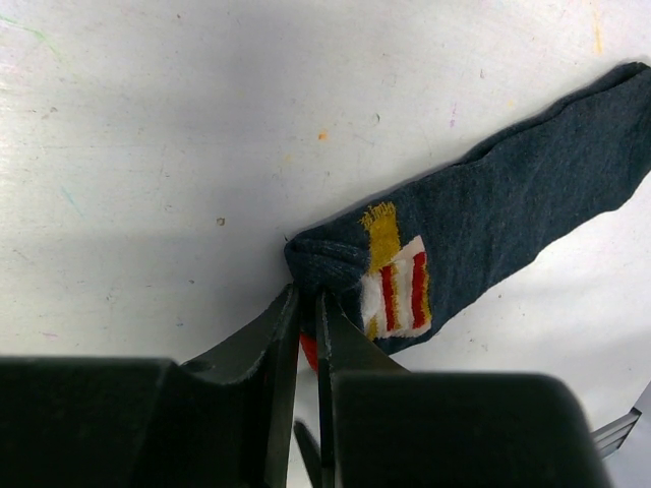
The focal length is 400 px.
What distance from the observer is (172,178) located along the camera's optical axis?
114 mm

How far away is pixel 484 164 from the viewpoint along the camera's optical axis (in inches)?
6.42

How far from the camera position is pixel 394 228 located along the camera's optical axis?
15.1 cm

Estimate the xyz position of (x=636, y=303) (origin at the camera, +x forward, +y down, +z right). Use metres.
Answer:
(0.357, 0.052, 0.283)

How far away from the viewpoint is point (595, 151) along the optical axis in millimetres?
199

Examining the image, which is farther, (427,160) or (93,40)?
(427,160)

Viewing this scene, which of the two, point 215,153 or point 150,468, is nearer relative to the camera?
point 150,468

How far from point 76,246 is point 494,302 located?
212 mm

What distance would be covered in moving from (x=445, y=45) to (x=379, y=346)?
0.123 metres

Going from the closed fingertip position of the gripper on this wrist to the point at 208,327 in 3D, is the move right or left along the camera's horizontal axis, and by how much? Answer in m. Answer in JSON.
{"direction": "left", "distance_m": 0.036}

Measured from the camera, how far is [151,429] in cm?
3.5

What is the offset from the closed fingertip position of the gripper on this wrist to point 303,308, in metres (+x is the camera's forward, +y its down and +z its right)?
(0.000, 0.006, -0.002)

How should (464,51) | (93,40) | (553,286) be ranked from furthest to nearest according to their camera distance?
(553,286) → (464,51) → (93,40)

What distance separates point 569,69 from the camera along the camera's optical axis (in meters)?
0.175

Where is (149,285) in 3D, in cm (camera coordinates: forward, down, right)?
(12.5, 1.2, -5.5)

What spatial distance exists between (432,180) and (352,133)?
40 millimetres

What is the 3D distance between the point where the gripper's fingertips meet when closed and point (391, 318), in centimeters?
4.3

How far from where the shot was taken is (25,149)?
0.095 meters

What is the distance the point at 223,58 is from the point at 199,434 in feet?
0.312

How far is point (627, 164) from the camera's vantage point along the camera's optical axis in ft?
0.724

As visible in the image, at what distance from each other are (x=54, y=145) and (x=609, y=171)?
0.254 metres

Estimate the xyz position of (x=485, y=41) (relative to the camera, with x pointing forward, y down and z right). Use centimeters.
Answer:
(14.6, -7.6, 6.0)

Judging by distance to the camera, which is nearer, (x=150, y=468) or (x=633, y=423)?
(x=150, y=468)

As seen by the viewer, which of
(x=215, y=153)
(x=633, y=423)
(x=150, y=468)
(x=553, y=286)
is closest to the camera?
(x=150, y=468)

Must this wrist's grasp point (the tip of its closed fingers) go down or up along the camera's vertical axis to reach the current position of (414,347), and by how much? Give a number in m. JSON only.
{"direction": "down", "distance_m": 0.036}

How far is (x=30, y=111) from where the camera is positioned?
9.2 centimetres

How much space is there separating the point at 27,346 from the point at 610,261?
1.130 ft
